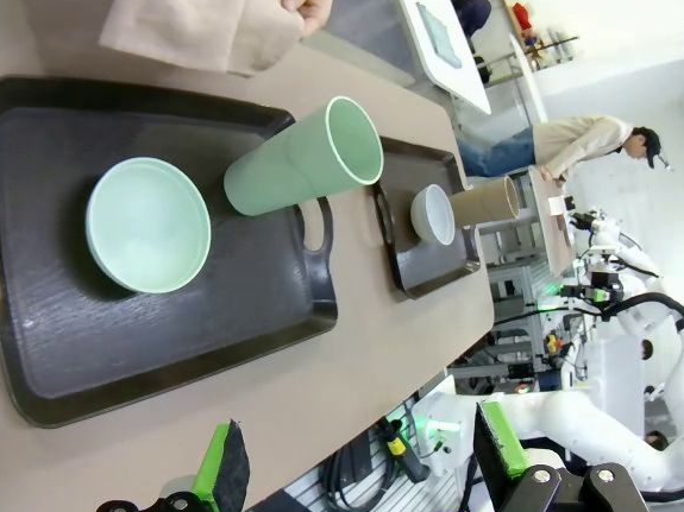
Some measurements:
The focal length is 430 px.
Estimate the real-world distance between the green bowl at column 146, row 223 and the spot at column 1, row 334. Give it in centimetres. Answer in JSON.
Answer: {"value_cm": 16.6}
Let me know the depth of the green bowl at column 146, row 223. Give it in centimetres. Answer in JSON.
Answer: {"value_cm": 36.9}
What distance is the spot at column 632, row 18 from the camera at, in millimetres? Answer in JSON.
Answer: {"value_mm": 2967}
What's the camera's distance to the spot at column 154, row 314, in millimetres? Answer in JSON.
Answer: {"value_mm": 400}
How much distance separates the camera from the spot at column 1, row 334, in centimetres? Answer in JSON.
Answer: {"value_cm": 26.1}
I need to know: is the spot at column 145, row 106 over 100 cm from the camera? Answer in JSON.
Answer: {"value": false}
